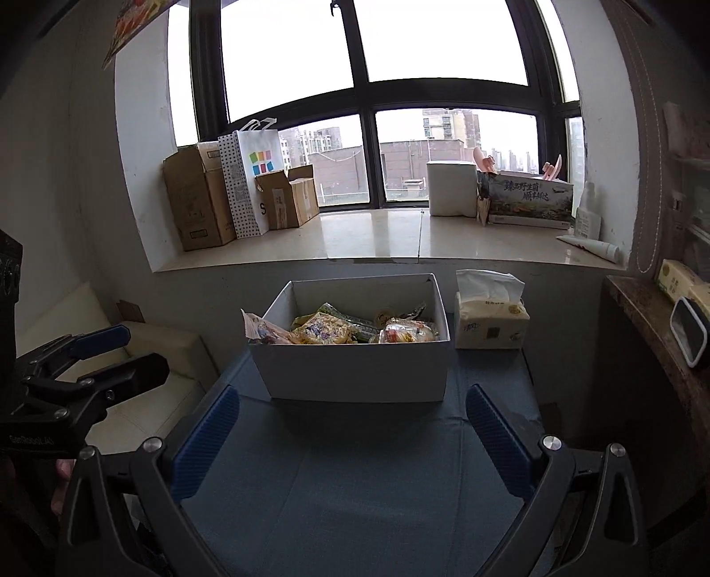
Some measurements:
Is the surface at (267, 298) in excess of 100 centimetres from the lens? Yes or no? No.
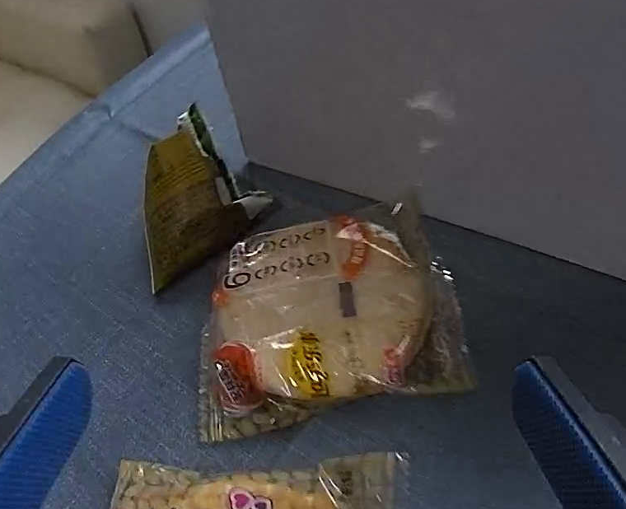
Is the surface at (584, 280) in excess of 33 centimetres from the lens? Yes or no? No.
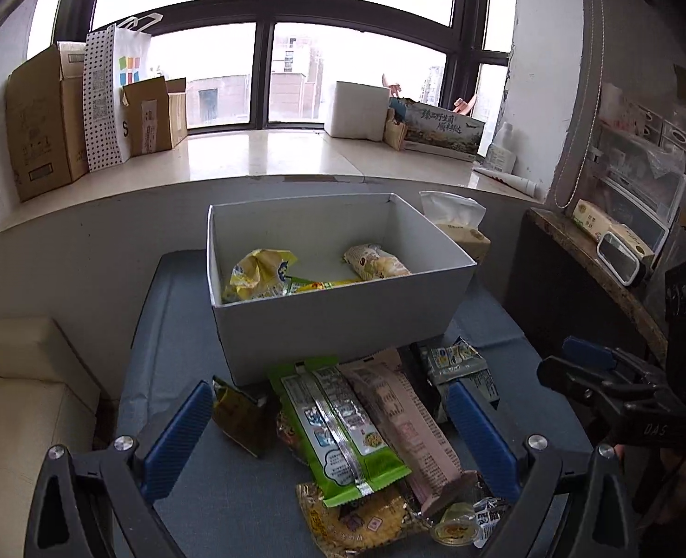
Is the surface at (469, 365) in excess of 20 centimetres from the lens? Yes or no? Yes.
